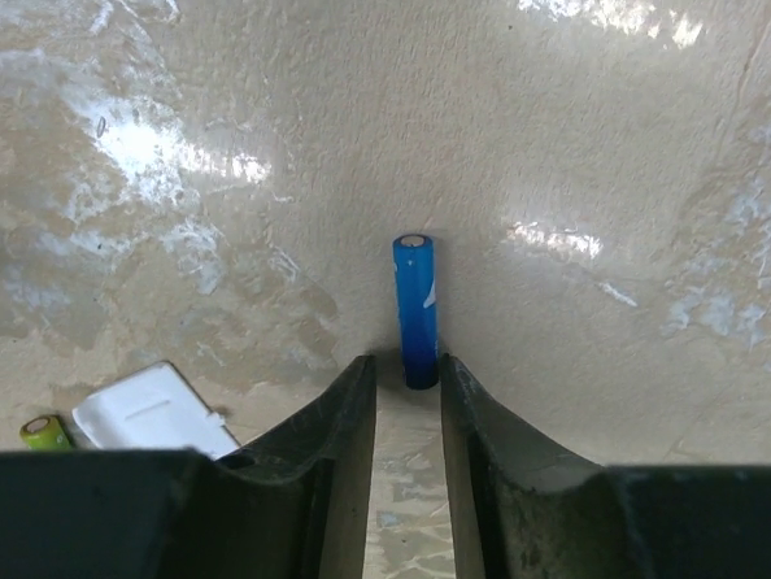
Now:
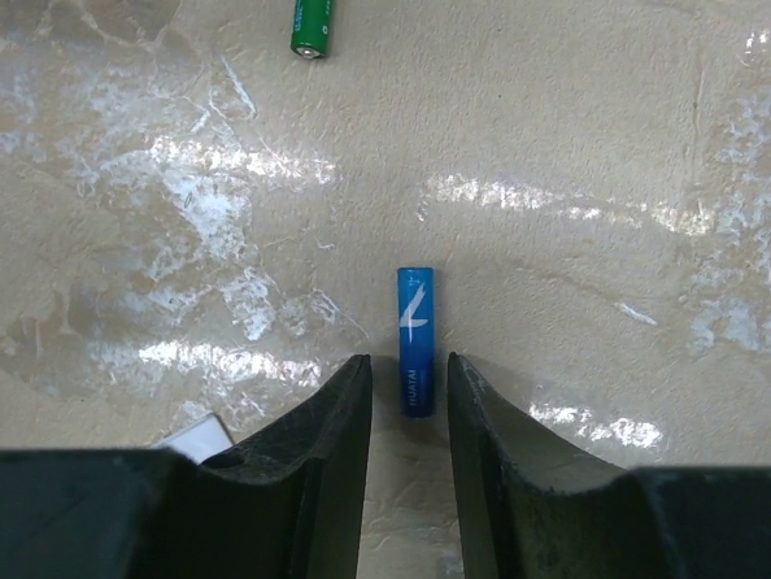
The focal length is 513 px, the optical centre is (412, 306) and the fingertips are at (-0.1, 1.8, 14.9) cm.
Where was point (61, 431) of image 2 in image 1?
out of view
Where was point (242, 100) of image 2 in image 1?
out of view
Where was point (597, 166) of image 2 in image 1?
[613, 133]
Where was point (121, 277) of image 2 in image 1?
[31, 215]
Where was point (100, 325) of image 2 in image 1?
[17, 266]
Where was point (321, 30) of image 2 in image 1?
out of view
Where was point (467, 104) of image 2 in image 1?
[467, 33]
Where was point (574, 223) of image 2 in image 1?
[573, 197]
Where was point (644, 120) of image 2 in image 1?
[681, 80]
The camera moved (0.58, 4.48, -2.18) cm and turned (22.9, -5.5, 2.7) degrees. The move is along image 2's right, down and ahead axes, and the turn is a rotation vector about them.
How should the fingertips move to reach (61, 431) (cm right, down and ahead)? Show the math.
Same point in image 1: out of view, so can't triangulate
Depth by eye ≈ 16.8 cm
Right of the camera ≈ -11.7 cm
Down from the camera ≈ 4.2 cm
Offset = (right, down, depth) - fingertips = (-11.7, 4.2, 16.8) - (-0.1, 1.8, 14.9) = (-11.6, 2.4, 1.9) cm
Between the fingers? no
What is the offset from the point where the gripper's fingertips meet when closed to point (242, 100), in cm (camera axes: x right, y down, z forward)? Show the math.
Same point in image 1: out of view, so can't triangulate
Depth by eye ≈ 15.2 cm
Right of the camera = (x - centre x) * depth / focal length = (242 - 412) * 15.2 / 513 = -5.0 cm
Down from the camera = (y - centre y) * depth / focal length = (100 - 306) * 15.2 / 513 = -6.1 cm
Offset = (right, down, depth) - fingertips = (-5.0, -6.1, 15.2) - (-0.1, 1.8, 14.9) = (-4.9, -7.9, 0.3) cm
Between the fingers? no
